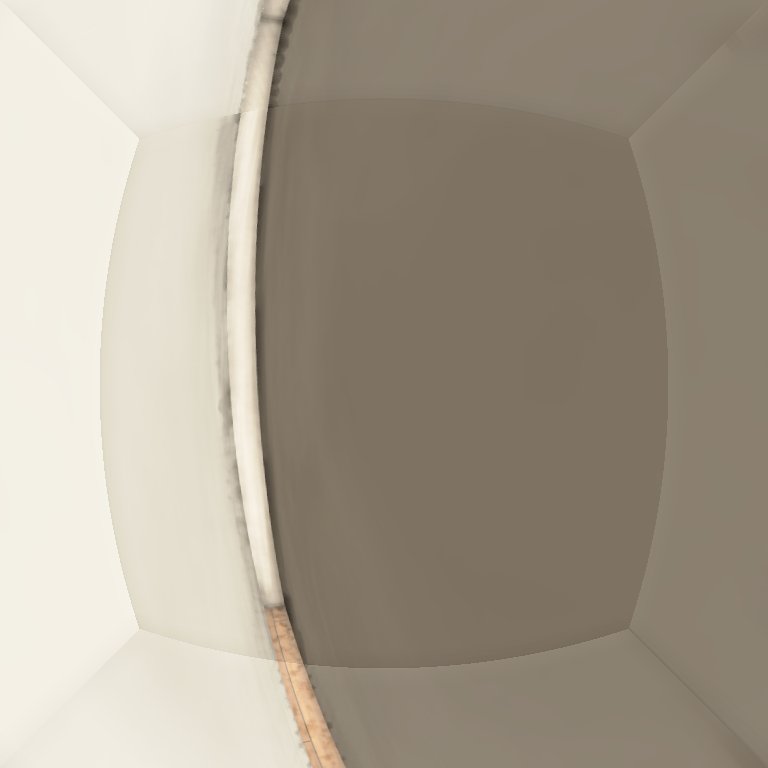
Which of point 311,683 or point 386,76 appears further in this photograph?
point 311,683

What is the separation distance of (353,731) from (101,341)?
2.320 feet

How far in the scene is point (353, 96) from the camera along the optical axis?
8.53 inches

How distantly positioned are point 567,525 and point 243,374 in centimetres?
125.9

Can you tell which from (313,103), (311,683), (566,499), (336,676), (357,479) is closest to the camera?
(566,499)

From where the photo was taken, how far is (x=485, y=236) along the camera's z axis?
0.367ft

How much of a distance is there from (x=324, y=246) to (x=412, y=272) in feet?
0.552

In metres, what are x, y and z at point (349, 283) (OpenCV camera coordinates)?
(-0.024, -0.069, 0.242)

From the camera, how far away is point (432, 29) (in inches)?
4.55

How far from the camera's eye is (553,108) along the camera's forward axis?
74mm

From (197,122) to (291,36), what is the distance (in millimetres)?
931

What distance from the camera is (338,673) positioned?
0.434 m

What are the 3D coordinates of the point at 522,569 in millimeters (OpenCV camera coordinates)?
(46, 61, 103)

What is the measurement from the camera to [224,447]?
1.358 feet

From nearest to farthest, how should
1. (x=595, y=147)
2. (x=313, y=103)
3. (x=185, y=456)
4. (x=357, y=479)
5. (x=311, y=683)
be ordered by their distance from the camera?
(x=595, y=147), (x=185, y=456), (x=357, y=479), (x=313, y=103), (x=311, y=683)

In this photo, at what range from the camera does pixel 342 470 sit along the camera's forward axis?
28.7cm

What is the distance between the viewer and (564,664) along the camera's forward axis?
8.1 cm

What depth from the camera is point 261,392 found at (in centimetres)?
106.7

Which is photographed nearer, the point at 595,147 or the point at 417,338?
the point at 595,147

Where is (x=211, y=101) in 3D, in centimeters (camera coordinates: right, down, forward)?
(-9.5, -15.6, 14.1)

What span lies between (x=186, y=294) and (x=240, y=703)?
0.169 meters

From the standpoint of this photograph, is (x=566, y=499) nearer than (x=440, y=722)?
Yes

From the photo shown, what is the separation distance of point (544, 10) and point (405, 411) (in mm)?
179
